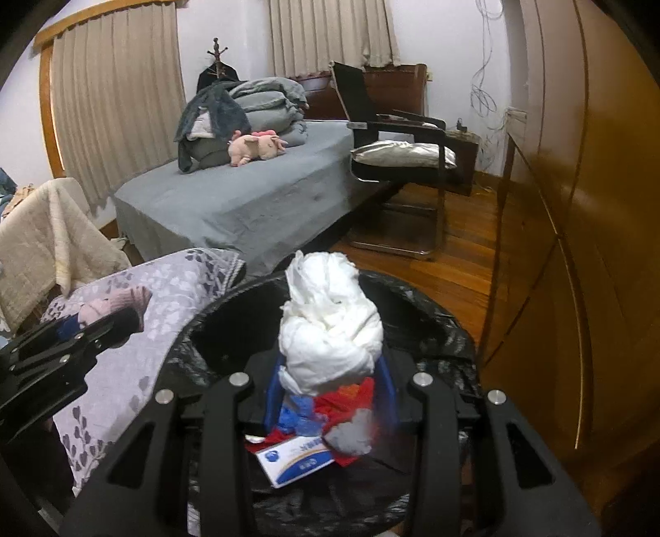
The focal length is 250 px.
- Need the camera-distance difference: the spot at column 251, row 267 minus the crumpled white tissue wad at column 330, row 331. Use cm. Tell me briefly.
- 77.8cm behind.
- From the camera, how far is the black chair at column 395, row 173? Use cm. Tell me briefly.
- I'd say 99.1cm.
- Quick one: depth of the bin at column 446, row 322? Use cm. Tell me briefly.
- That's 25.3cm.
- Looking at this photo, what's the depth of the spot at column 488, row 204? Use cm. Tell me briefly.
- Roughly 164.9cm.
- What distance separates the spot at column 417, row 71 from the camera? Use cm. Tell me briefly.
- Looks like 155.5cm.
- how far between the grey bed at column 248, row 193 and the pink plush pig at column 256, row 146
Use cm. Tell me briefly.
- roughly 48.7cm
- Camera-to-grey bed at column 248, row 193 range? Use cm. Tell me briefly.
- I'd say 82.3cm.
